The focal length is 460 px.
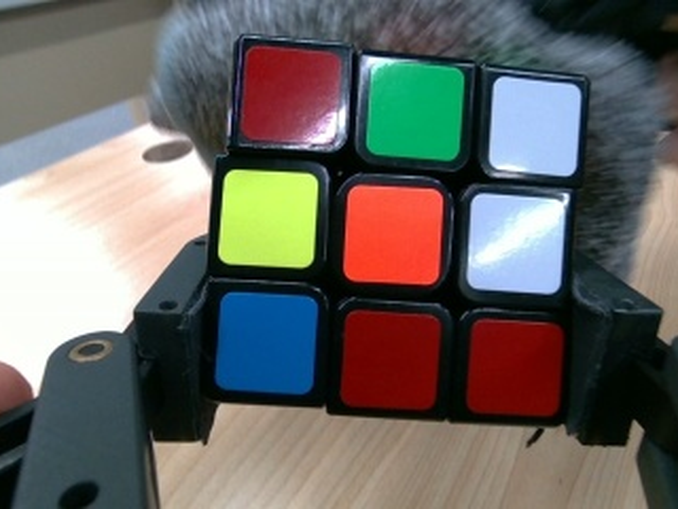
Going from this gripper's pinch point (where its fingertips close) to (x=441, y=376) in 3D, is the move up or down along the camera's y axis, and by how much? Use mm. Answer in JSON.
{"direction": "down", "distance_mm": 19}

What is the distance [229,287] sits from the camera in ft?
0.253

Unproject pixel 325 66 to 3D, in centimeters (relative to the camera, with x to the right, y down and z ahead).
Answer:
(-0.2, -3.1, 7.5)

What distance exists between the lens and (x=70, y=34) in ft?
4.592

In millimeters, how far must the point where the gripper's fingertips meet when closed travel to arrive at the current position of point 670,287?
232

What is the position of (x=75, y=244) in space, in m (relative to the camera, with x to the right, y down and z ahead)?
(-0.189, -0.007, 0.322)

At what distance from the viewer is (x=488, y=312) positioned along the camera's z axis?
78mm

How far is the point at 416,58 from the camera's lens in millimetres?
76

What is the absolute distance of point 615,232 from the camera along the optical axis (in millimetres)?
120

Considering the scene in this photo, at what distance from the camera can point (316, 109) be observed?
0.249 feet

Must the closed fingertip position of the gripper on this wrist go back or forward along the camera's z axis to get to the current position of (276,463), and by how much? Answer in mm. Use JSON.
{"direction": "forward", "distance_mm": 77}

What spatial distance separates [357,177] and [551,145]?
33 mm

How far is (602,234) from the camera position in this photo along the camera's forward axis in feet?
0.396

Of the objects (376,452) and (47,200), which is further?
(47,200)

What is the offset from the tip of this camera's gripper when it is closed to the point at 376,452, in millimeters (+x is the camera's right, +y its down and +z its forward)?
(9, 80, 78)

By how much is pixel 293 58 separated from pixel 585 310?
6.3cm

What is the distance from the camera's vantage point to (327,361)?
0.077 meters

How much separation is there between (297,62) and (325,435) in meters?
0.164

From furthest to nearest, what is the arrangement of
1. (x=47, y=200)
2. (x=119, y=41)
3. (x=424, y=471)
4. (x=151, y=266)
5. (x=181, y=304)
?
(x=119, y=41) → (x=47, y=200) → (x=151, y=266) → (x=424, y=471) → (x=181, y=304)

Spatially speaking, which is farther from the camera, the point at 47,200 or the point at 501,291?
the point at 47,200

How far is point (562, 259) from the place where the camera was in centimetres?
7.8

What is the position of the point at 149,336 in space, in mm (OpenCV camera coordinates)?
(-30, 13, 72)

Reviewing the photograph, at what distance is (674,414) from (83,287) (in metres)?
0.303

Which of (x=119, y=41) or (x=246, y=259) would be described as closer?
(x=246, y=259)

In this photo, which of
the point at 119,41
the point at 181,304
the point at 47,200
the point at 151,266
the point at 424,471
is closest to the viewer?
the point at 181,304

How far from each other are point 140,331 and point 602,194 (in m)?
0.109

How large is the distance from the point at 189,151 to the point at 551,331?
1.377 feet
